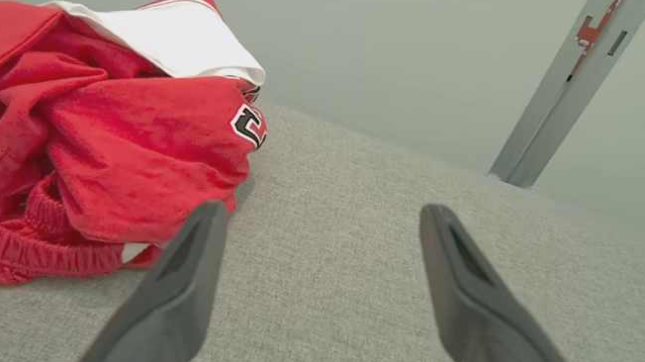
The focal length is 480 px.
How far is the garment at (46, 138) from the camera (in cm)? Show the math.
True size ~ 13.1 cm
Endpoints: (10, 283), (77, 17)
Size in the image = sqrt((77 - 10)**2 + (283 - 17)**2) = 274 px
Distance from the camera = focal length * true size / size in the image = 480 * 13.1 / 274 = 22.9 cm
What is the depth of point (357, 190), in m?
0.360
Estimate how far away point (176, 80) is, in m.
0.251
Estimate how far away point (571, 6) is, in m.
0.624
